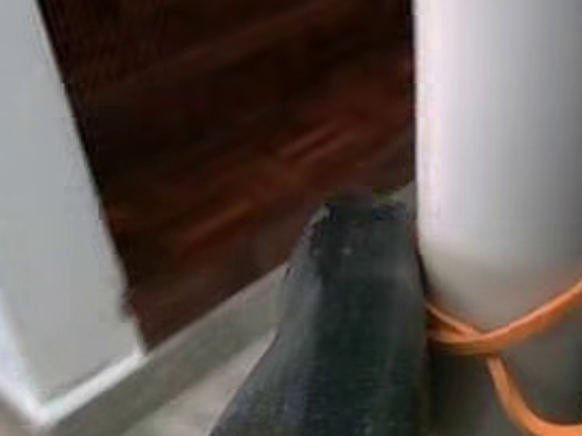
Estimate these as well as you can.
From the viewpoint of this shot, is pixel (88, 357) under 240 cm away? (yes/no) Yes.
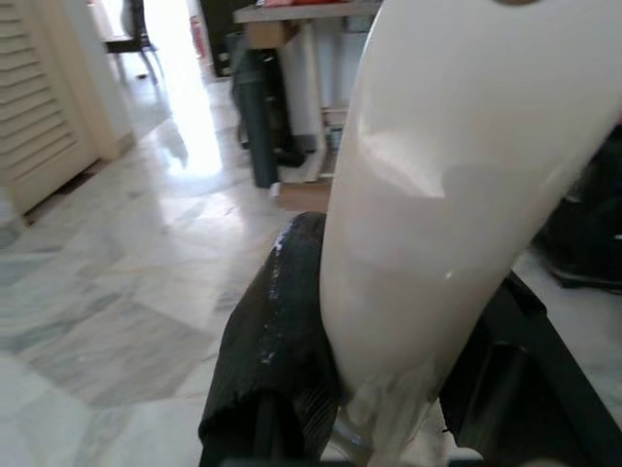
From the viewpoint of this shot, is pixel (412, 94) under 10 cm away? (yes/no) Yes.
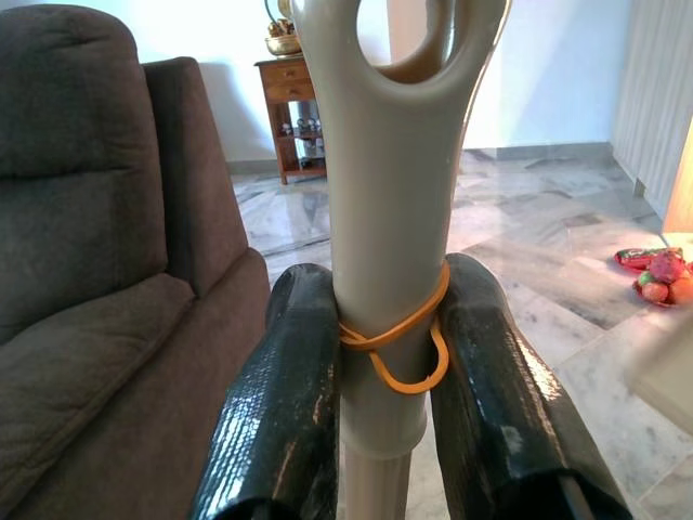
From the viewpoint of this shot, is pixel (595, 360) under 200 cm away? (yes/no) Yes.
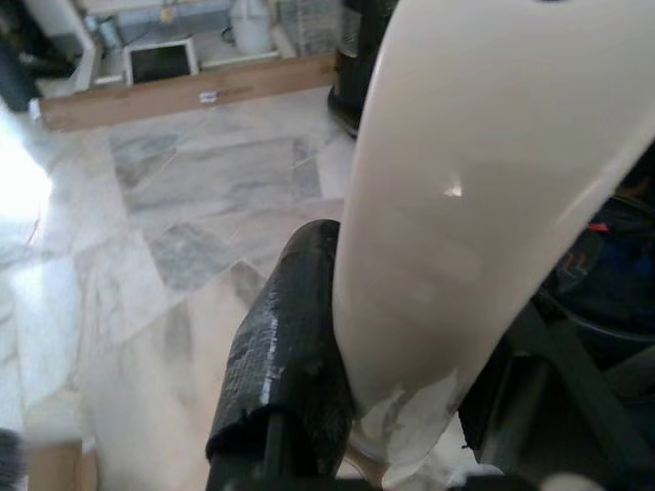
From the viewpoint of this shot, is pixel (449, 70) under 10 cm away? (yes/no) Yes.
